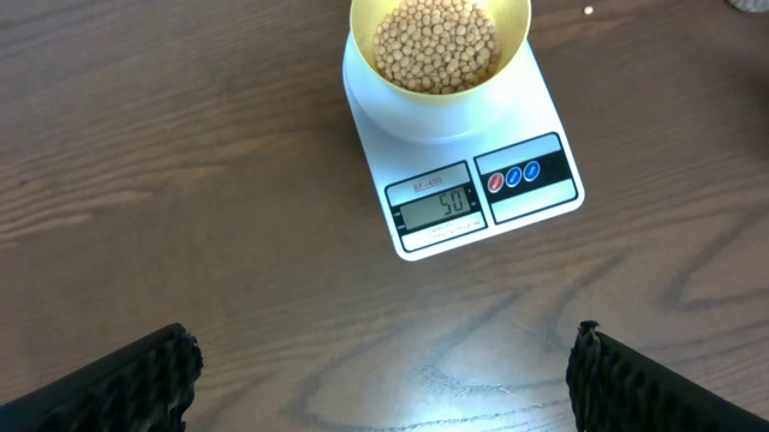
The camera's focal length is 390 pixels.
<question>Lining up with the pale yellow bowl seen at [364, 23] — what's the left/right and up/down move for the gripper, in cm? Round it. Spell it out.</question>
<answer>Left: two centimetres / up: seven centimetres.</answer>
<question>so is the scale seen at [471, 160] left of the tool tip or what
Answer yes or no.</question>
<answer>No.</answer>
<question>How far must the end effector move forward until its tips are level with the scale seen at [471, 160], in cm? Round it. Spell it out.</question>
<answer>Twenty-two centimetres.</answer>
<question>From fingertips to the display seen at [447, 204], what's the distance, in cm? Round it. Spell it out.</question>
<answer>Twenty-two centimetres.</answer>
<question>depth of the pale yellow bowl seen at [364, 23]
I need it in cm. Round it. Spell it out.</question>
<answer>Twenty-eight centimetres.</answer>
